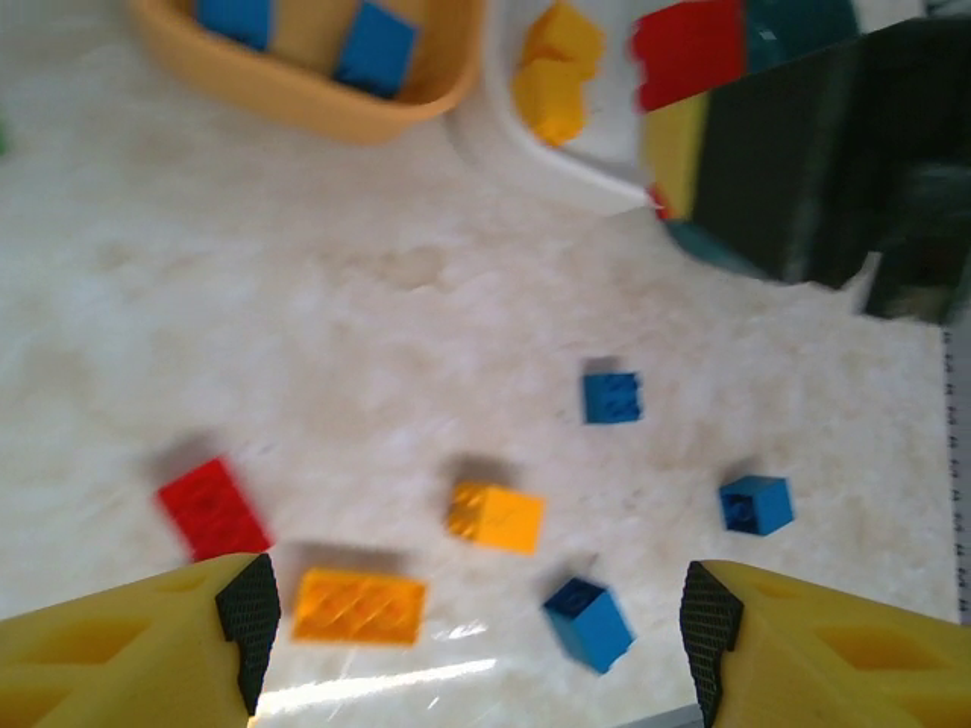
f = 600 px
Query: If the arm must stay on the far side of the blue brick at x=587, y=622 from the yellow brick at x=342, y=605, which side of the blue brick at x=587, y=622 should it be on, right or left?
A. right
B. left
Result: A. right
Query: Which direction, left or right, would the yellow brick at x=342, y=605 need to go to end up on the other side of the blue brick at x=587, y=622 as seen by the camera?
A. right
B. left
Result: A. right
